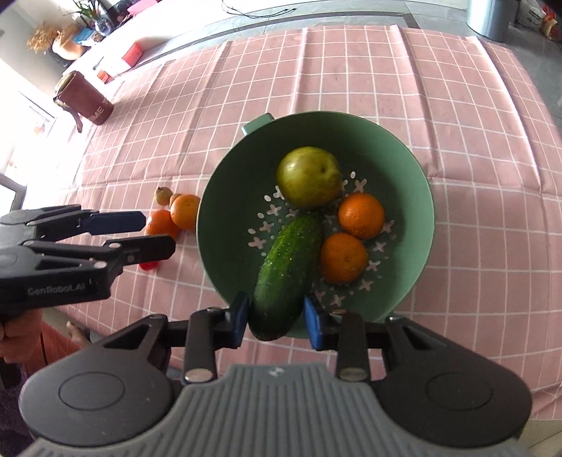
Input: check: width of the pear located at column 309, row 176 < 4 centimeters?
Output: no
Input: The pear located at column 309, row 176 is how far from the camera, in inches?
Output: 8.7 inches
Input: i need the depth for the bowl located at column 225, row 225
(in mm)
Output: 250 millimeters
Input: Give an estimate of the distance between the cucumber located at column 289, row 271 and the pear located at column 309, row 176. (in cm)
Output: 10.6 centimeters
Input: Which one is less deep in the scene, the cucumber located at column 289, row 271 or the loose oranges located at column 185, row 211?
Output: the cucumber
